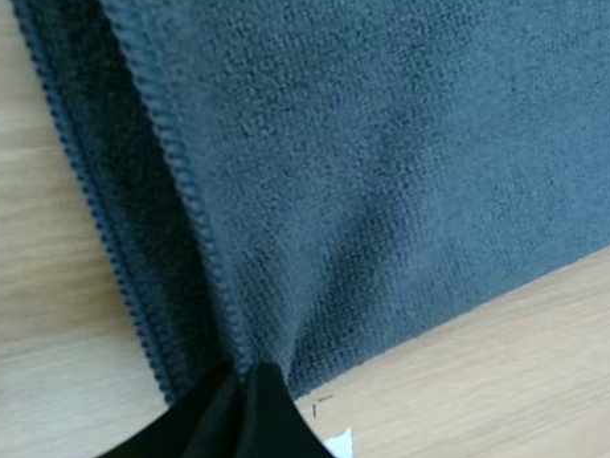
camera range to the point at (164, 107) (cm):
12
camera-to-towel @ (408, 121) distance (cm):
14
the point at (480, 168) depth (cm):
16
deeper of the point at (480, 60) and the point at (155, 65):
point at (480, 60)
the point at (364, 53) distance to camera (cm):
13
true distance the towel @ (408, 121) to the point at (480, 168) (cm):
3
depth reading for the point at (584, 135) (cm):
17
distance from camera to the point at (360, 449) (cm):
17
